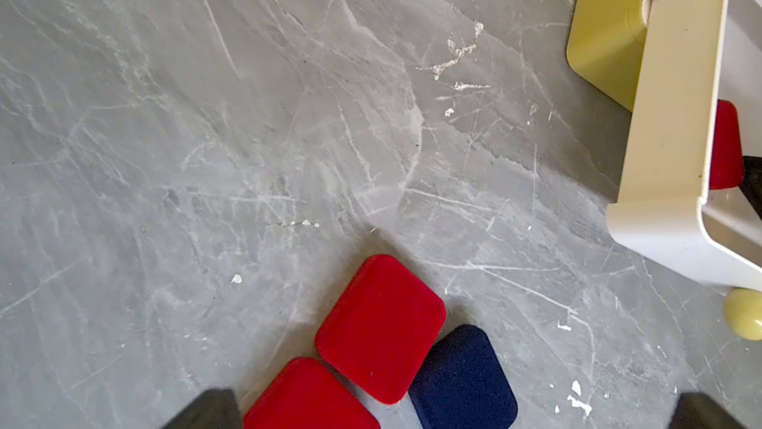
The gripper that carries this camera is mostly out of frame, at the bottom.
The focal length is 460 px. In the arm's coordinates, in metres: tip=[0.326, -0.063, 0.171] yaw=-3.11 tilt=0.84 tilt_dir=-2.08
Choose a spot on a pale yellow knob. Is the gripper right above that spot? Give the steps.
Pale yellow knob: at (750, 308)
Where the gripper would land: (285, 330)
Error right in the picture ≈ 0.221 m
Error up in the picture ≈ 0.009 m
Picture right, in the arm's axes = (cos(yaw), sin(yaw)) = (cos(-3.11), sin(-3.11)) = (-1.000, -0.032)
Picture up, in the arm's axes = (-sin(yaw), cos(yaw)) = (0.032, -1.000)
Move = error right · picture right + error up · picture up = 0.221 · (-1.000, -0.032) + 0.009 · (0.032, -1.000) = (-0.221, -0.016) m
Goal = tip + move = (0.326, -0.063) + (-0.221, -0.016) = (0.105, -0.079) m
Length of the move = √((-0.221)² + (-0.016)²) = 0.222 m
Lined up (within 0.02 m)? 0.222 ≥ 0.02, so no
